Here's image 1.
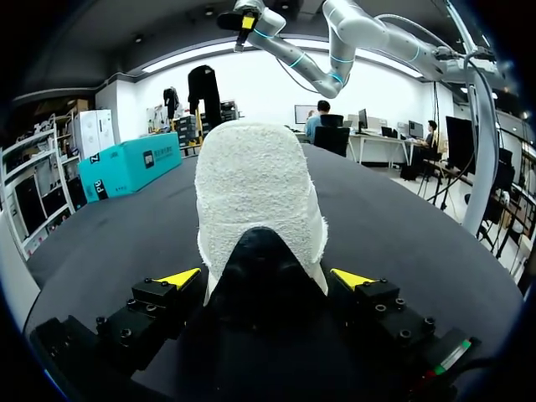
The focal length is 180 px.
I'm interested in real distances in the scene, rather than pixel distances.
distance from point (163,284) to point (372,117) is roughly 4.1 meters
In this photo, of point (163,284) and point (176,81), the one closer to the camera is point (163,284).
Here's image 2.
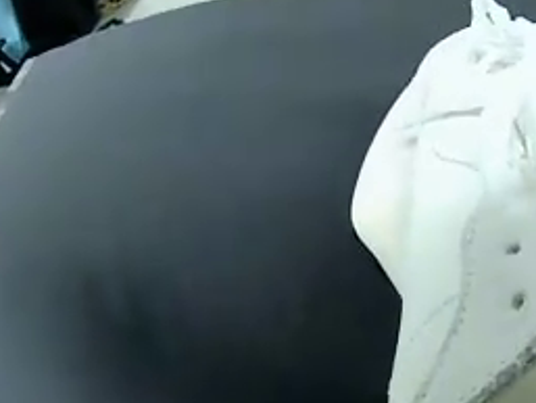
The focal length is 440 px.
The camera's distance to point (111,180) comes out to 0.4 meters.
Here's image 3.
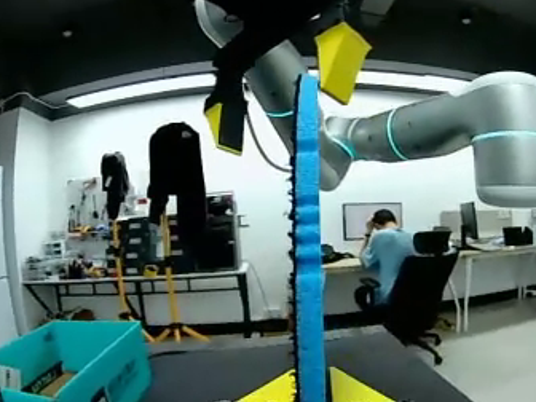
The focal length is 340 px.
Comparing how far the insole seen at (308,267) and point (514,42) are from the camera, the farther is point (514,42).
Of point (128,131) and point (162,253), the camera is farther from point (128,131).
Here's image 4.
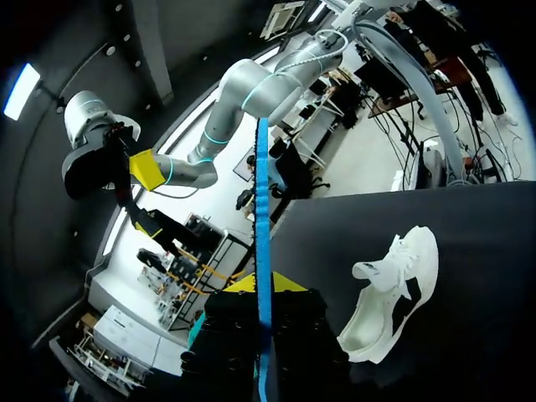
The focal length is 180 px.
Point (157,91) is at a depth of 1.9 meters.
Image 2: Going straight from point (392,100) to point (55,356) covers 0.4 meters.
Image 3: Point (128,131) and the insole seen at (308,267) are 3.8 meters apart.
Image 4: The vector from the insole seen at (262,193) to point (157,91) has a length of 3.0 meters.
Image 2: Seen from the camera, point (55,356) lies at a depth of 0.4 meters.
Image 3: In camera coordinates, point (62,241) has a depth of 3.2 meters.
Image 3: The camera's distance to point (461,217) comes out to 3.0 meters.
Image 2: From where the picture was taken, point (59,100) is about 0.6 meters away.
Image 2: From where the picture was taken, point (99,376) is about 0.3 meters away.
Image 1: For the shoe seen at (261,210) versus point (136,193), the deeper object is point (136,193).
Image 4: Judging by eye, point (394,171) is 1.5 meters from the camera.
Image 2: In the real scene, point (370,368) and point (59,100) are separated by 0.6 meters, point to point.
